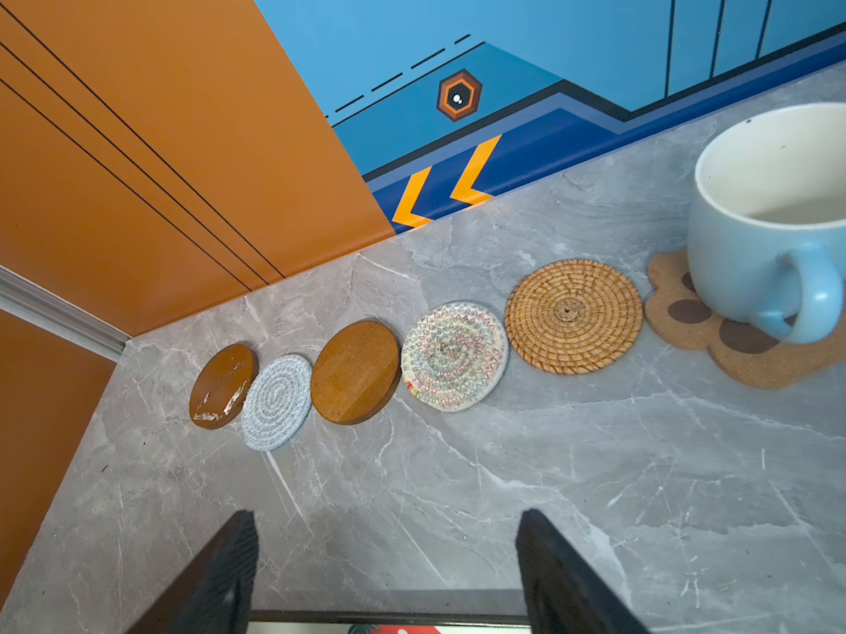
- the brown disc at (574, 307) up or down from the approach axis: down
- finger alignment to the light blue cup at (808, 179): 10 in right, then 2 in up
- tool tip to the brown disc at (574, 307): 11 in
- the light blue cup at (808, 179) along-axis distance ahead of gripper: 6 in
